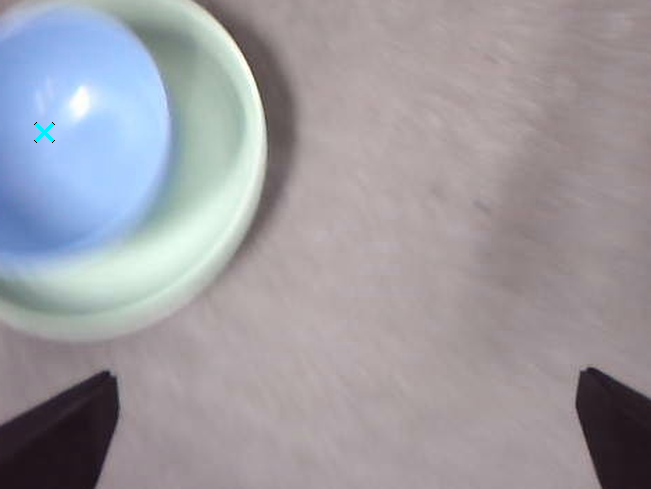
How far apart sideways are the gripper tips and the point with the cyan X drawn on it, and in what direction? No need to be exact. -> Approximately 7 inches to the left.
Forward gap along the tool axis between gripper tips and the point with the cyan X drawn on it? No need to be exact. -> Close to 10 inches.
